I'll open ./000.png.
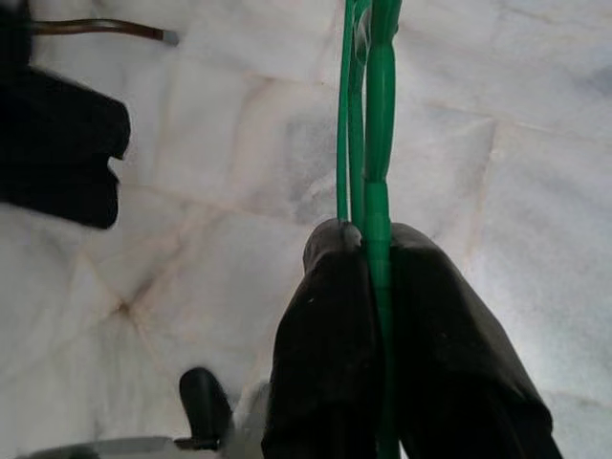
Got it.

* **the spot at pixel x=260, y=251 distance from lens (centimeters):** 64.4
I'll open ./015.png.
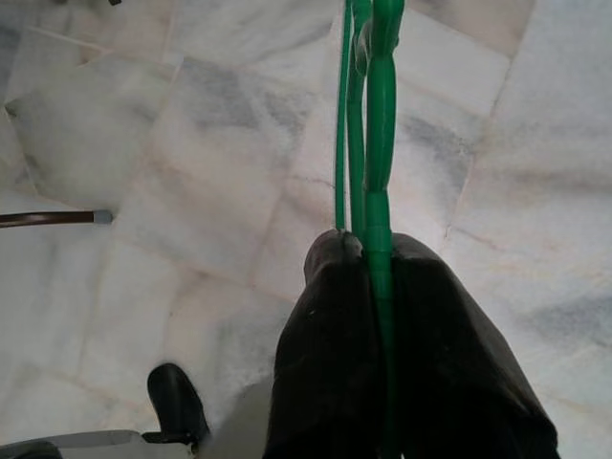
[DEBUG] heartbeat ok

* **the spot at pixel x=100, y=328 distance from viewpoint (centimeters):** 64.8
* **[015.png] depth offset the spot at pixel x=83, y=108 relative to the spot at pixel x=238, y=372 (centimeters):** 11.0
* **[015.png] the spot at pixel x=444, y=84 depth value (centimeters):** 64.7
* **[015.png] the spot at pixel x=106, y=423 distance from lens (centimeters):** 62.8
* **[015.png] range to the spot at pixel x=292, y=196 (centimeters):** 64.5
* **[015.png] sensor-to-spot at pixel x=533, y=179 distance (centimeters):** 61.9
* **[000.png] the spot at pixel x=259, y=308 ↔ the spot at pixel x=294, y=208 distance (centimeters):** 17.3
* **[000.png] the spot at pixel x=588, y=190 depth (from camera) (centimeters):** 59.9
